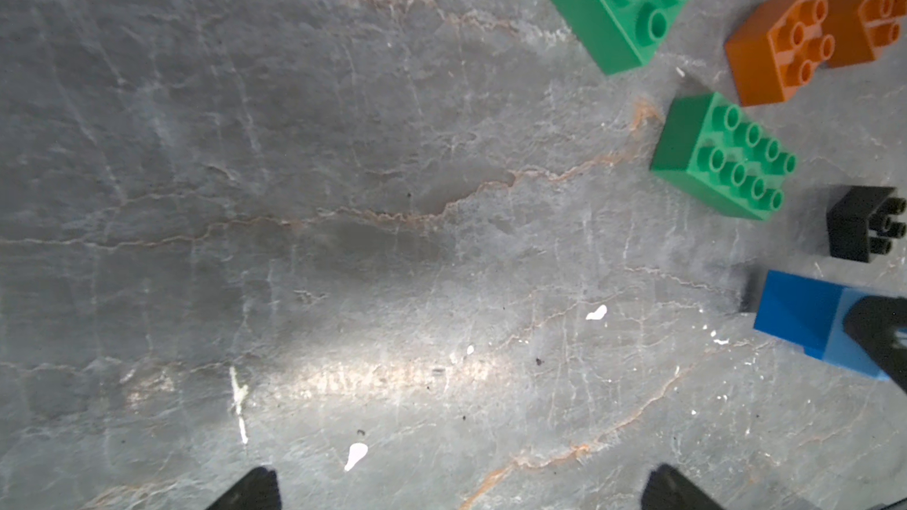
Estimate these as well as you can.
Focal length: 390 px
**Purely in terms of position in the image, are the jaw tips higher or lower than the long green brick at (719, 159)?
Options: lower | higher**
lower

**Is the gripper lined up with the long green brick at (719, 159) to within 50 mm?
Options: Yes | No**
No

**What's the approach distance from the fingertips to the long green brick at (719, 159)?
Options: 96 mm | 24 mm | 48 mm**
96 mm

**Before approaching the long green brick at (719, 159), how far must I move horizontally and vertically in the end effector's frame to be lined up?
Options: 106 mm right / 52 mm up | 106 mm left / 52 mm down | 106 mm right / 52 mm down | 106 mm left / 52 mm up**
106 mm right / 52 mm up

